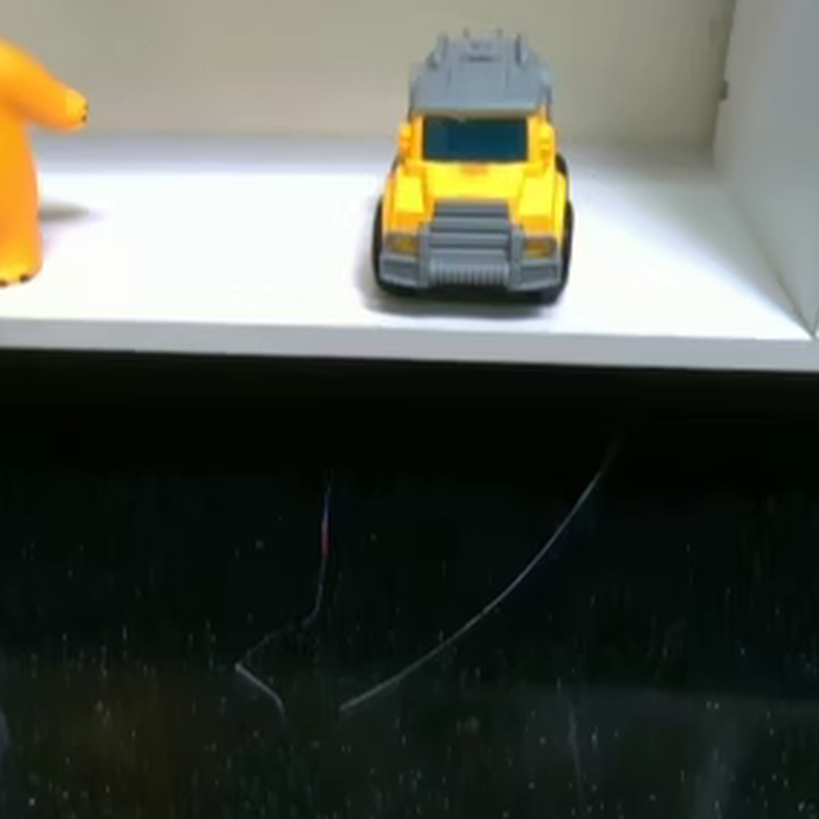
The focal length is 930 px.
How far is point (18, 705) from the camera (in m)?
0.29
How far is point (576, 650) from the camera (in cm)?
30.6
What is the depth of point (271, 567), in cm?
34.1
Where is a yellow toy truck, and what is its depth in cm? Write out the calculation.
Position in the image: (475, 173)
Edge pixels: (472, 35), (472, 294)
Size in the image = 294 − 35 = 259 px
Real size ≈ 8.2 cm
Distance from the camera = focal length × real size ÷ size in the image = 930 × 8.2 ÷ 259 = 29.4 cm
